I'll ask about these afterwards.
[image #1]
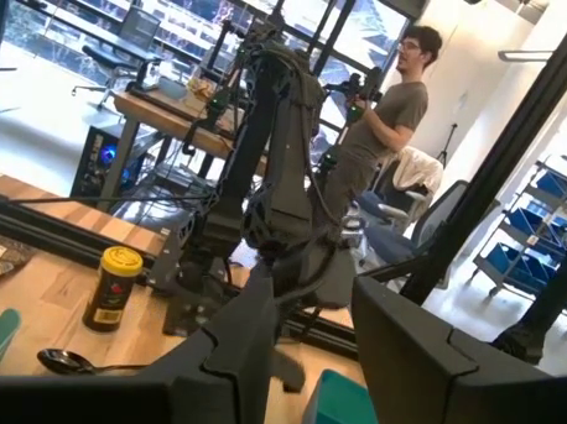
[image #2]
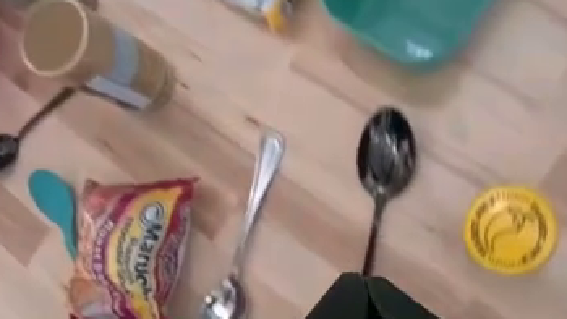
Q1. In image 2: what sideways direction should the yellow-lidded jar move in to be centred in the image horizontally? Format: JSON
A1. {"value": "left"}

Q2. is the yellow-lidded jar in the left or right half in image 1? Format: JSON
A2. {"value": "left"}

